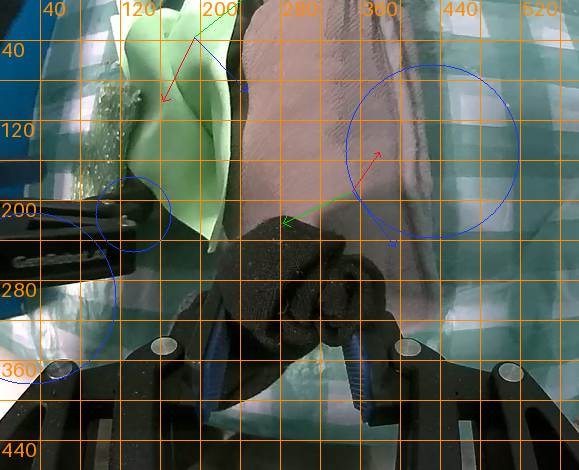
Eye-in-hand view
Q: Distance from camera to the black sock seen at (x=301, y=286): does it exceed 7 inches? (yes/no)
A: No
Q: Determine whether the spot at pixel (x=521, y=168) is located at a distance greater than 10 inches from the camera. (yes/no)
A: No
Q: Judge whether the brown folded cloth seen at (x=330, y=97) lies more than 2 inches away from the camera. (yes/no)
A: Yes
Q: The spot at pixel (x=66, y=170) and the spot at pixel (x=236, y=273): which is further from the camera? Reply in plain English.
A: Probably the spot at pixel (x=66, y=170).
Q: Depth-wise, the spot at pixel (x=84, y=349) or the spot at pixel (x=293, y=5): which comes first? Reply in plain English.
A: That would be the spot at pixel (x=293, y=5).
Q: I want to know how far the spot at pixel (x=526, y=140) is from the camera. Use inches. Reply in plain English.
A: It's roughly 6.6 inches from the lens.
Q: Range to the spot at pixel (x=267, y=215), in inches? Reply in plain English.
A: It's 6.0 inches away.
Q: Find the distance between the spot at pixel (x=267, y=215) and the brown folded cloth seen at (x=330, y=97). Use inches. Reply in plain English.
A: About 2.2 inches, straight-line.
